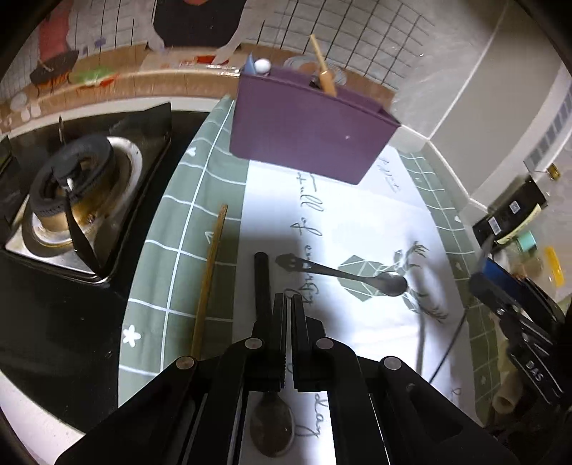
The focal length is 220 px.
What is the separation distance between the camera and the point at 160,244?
151 millimetres

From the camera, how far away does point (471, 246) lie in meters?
0.290

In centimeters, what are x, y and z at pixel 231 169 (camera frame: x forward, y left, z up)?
(23.3, 6.3, 8.2)

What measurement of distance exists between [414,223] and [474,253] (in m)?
0.152

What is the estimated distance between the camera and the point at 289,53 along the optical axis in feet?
0.900

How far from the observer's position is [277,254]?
19.5 centimetres

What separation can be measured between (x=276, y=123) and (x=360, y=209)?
14.3 cm

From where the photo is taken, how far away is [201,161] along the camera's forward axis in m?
0.210

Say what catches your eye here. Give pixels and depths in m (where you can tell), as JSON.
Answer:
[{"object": "purple utensil holder", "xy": [307, 129], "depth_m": 0.217}, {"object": "gas stove burner", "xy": [72, 186]}, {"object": "small dark metal spoon", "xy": [342, 275], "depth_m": 0.203}, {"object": "black-handled spoon", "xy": [262, 282], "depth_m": 0.177}, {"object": "wooden chopstick", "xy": [210, 272], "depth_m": 0.166}]

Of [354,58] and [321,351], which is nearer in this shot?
[321,351]

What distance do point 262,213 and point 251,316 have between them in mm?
101

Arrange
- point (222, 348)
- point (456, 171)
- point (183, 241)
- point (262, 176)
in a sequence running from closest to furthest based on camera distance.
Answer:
point (222, 348) < point (183, 241) < point (262, 176) < point (456, 171)

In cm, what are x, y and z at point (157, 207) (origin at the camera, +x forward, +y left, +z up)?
(16.3, 11.0, 2.9)

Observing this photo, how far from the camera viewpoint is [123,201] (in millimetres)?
163

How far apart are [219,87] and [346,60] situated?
234 mm

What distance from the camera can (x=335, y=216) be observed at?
0.793 feet

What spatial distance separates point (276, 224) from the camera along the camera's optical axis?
213 mm

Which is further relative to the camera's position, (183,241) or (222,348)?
(183,241)
